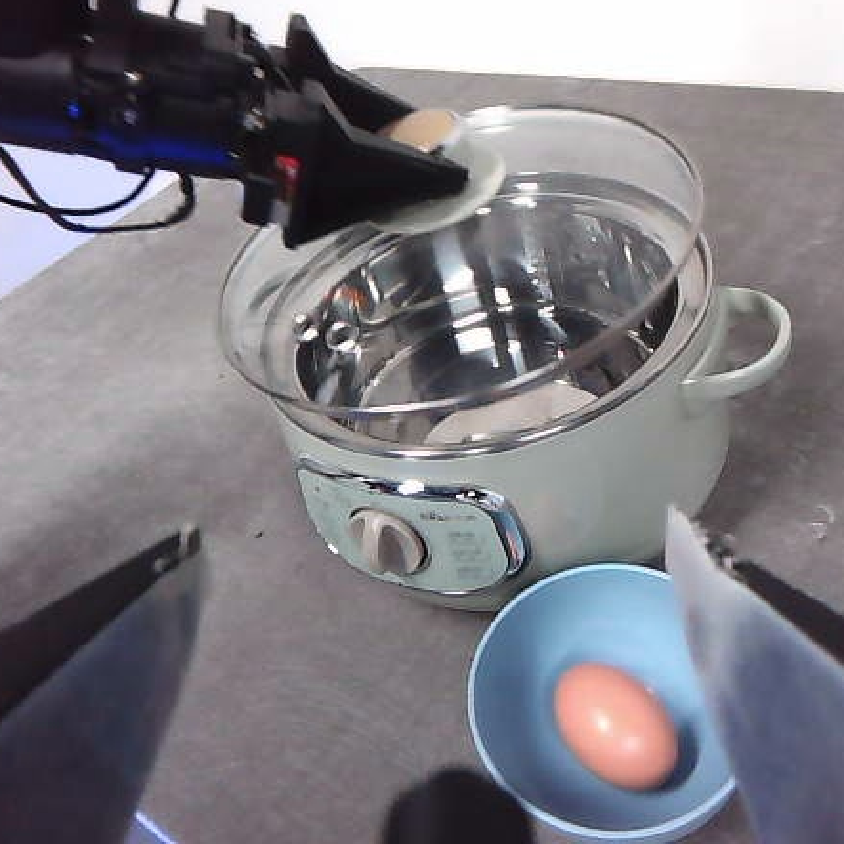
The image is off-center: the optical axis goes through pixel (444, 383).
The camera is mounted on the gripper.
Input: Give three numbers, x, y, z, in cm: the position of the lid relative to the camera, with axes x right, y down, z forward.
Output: [1.8, -4.5, 53.3]
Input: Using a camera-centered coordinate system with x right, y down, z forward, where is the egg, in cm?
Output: [7.0, 14.1, 35.6]
